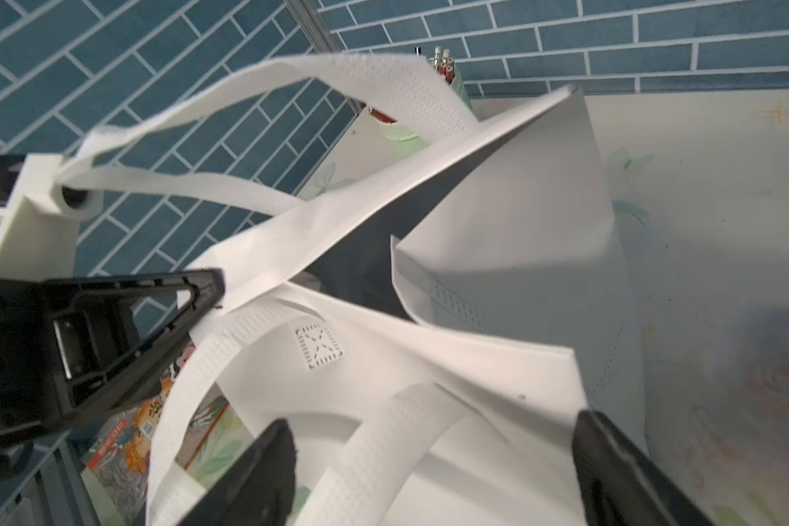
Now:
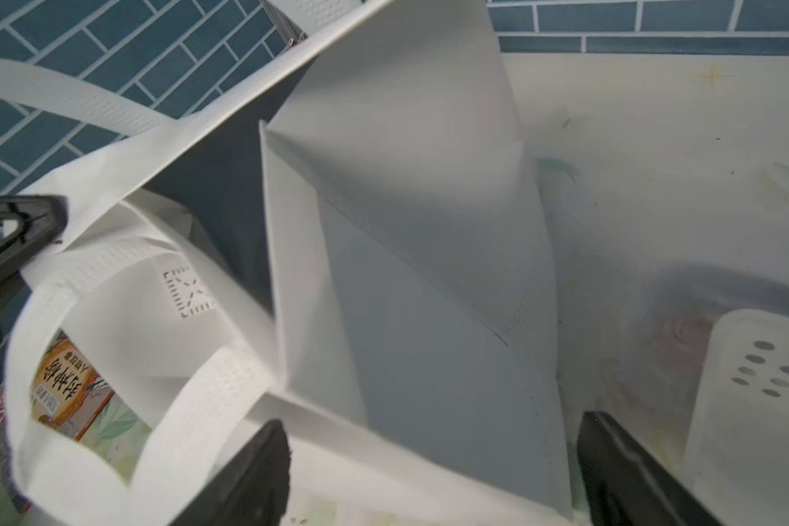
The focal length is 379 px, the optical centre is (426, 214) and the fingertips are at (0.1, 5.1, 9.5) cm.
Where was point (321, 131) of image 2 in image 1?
[439, 238]
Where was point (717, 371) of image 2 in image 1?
out of view
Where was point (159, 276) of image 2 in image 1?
[292, 333]
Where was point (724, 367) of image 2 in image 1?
out of view
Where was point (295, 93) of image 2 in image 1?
[427, 217]
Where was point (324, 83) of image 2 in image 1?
[447, 196]
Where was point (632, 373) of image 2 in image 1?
[724, 422]
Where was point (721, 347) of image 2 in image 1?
out of view
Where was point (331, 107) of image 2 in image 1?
[451, 217]
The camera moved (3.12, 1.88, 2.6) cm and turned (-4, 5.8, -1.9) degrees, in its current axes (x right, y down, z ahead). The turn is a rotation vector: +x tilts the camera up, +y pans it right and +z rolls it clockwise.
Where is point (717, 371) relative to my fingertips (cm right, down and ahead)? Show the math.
In image 1: out of view, so can't triangulate
Estimated depth ≈ 21.8 cm
Right of the camera ≈ 16.8 cm
Down from the camera ≈ 8.4 cm
Offset = (right, down, depth) − fingertips = (16.8, 8.4, 21.8) − (0.1, 5.1, 9.5) = (16.7, 3.3, 12.3) cm
If I closed now, would that point be between the fingertips? no
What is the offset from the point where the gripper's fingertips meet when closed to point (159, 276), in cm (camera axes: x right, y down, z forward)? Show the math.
In image 1: (292, 333)
Lens distortion: small
With the camera's turn undone = (292, 333) rotated by (4, -5.8, 1.9) degrees = (247, 304)
Parallax in x = 247 − 159 = 88 px
Pixels from centre = 247 − 426 = -179 px
Depth = (focal length × move right − pixels from centre × move ahead) ÷ parallax = (379 × 3.12 − (-179) × 2.6) ÷ 88 = (1182.48 − (-465.4)) ÷ 88 = 1647.88 ÷ 88 = 18.7 cm
Right of the camera ≈ -13.3 cm
Down from the camera ≈ 2.9 cm
Offset = (right, down, depth) − fingertips = (-13.3, 2.9, 18.7) − (0.1, 5.1, 9.5) = (-13.4, -2.2, 9.2) cm
If I closed now, would that point be between the fingertips? no
